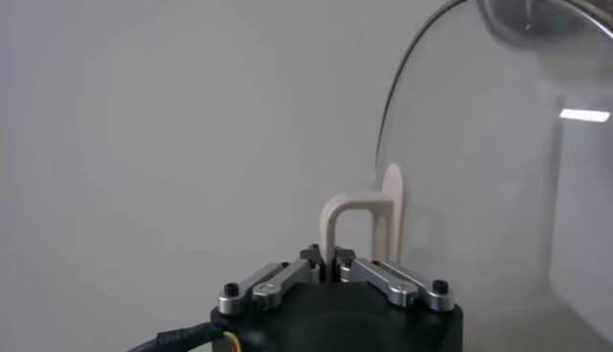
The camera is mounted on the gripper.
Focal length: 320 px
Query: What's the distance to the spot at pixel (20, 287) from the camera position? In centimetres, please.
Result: 68
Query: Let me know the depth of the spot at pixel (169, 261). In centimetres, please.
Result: 63
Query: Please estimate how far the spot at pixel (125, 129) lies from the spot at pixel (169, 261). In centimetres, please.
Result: 27
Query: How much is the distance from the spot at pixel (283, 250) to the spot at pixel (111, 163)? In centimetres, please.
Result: 37
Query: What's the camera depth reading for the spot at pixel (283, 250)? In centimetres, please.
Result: 61
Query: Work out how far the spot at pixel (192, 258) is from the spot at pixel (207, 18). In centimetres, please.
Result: 45
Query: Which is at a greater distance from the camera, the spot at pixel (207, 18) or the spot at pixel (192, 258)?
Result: spot at pixel (192, 258)
